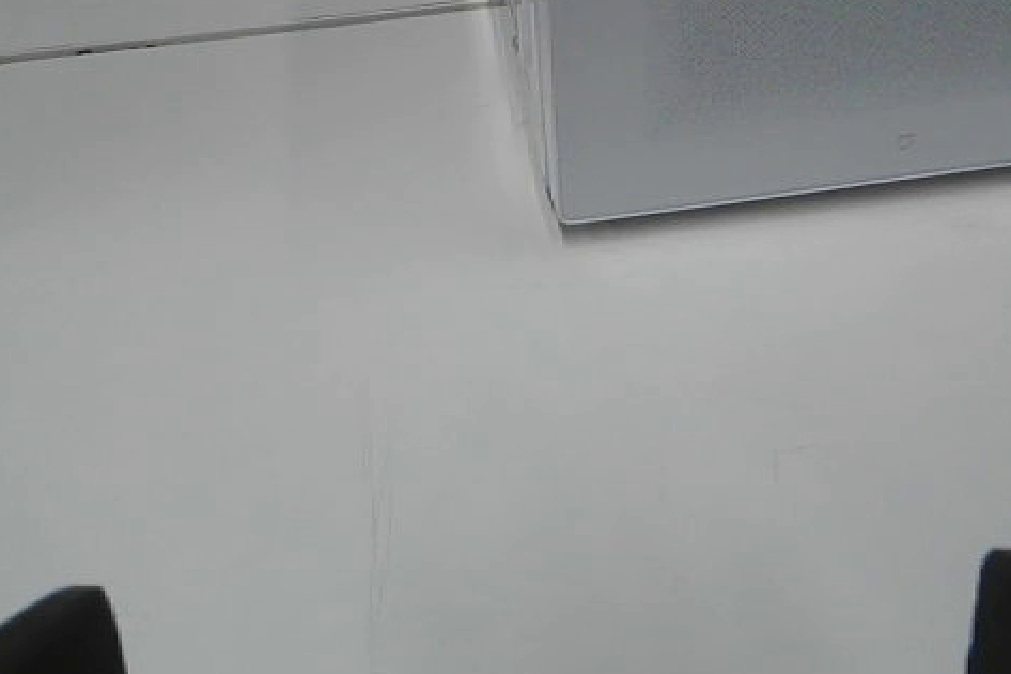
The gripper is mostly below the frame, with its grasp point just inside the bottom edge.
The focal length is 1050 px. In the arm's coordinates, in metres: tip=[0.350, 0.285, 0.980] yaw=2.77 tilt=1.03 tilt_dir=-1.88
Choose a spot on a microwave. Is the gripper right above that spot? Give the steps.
Microwave: at (708, 58)
Where the gripper would land: below the picture
Error right in the picture ≈ 0.055 m
Error up in the picture ≈ 0.343 m
Picture right, in the arm's axes = (cos(yaw), sin(yaw)) = (cos(2.77), sin(2.77)) = (-0.932, 0.363)
Picture up, in the arm's axes = (-sin(yaw), cos(yaw)) = (-0.363, -0.932)
Move = error right * picture right + error up * picture up = 0.055 * (-0.932, 0.363) + 0.343 * (-0.363, -0.932) = (-0.176, -0.300) m
New position = tip + move = (0.350, 0.285) + (-0.176, -0.300) = (0.174, -0.015) m
Distance to move = sqrt((-0.176)^2 + (-0.300)^2) = 0.348 m
Lined up (within 0.02 m)? 0.348 >= 0.02, so no
